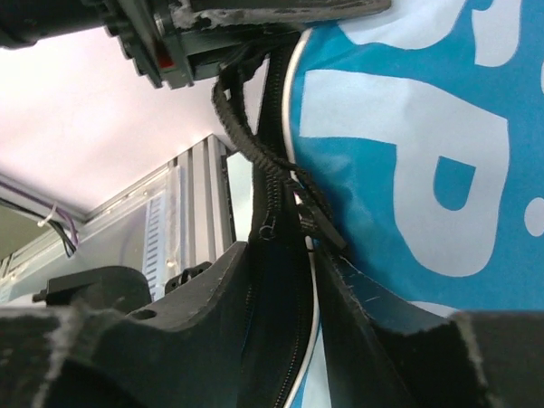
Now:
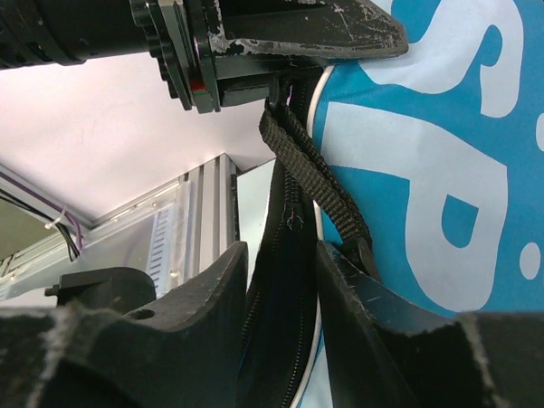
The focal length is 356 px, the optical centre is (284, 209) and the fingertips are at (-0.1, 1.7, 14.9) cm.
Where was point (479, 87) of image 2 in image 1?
[472, 35]
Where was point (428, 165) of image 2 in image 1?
[417, 126]
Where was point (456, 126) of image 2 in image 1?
[447, 81]
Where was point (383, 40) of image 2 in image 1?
out of view
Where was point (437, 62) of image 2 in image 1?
[423, 14]
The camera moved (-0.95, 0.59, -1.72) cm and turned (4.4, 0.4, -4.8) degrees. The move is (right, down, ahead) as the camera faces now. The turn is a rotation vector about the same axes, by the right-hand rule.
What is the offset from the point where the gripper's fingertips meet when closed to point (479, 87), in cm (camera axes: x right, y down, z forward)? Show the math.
Same point in image 1: (472, 35)
Lens distortion: small
With the camera's turn undone = (472, 35) rotated by (-4.4, -0.4, 4.8) degrees = (475, 84)
Parallax in x = 475 - 479 = -4 px, too small to triangulate
Estimated depth: about 17.2 cm
Right of the camera = (x - centre x) * depth / focal length = (479 - 284) * 17.2 / 356 = 9.4 cm
Down from the camera = (y - centre y) * depth / focal length = (87 - 209) * 17.2 / 356 = -5.9 cm
Offset = (right, down, depth) - fingertips = (9.4, -5.9, 17.2) - (-0.1, 1.7, 14.9) = (9.5, -7.6, 2.3) cm
Is that point where the fingertips would close? no
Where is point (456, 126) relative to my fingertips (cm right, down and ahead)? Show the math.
Same point in image 1: (447, 81)
Lens distortion: small
With the camera's turn undone = (447, 81) rotated by (-4.4, -0.4, 4.8) degrees = (449, 125)
Parallax in x = 449 - 456 = -7 px, too small to triangulate
Estimated depth: about 16.2 cm
Right of the camera = (x - centre x) * depth / focal length = (456 - 284) * 16.2 / 356 = 7.8 cm
Down from the camera = (y - centre y) * depth / focal length = (126 - 209) * 16.2 / 356 = -3.8 cm
Offset = (right, down, depth) - fingertips = (7.8, -3.8, 16.2) - (-0.1, 1.7, 14.9) = (7.9, -5.5, 1.3) cm
Is that point where the fingertips would close? no
